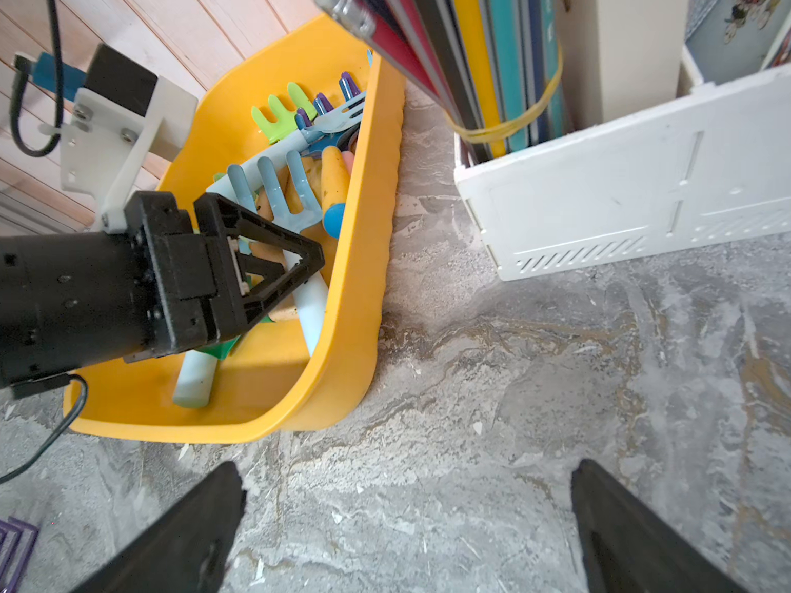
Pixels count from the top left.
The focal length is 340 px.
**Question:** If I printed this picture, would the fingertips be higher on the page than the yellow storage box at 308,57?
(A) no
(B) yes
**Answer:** A

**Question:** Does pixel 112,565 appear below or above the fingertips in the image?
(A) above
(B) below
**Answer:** B

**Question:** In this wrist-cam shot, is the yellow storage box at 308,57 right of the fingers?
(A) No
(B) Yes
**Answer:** A

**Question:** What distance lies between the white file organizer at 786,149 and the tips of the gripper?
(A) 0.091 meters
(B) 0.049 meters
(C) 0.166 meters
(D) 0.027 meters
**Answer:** C

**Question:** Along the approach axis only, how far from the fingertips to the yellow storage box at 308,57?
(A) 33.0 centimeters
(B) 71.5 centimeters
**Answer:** A

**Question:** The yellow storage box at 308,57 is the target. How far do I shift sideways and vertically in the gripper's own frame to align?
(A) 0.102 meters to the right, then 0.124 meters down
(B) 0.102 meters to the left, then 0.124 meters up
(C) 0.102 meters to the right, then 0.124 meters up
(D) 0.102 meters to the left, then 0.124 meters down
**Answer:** B

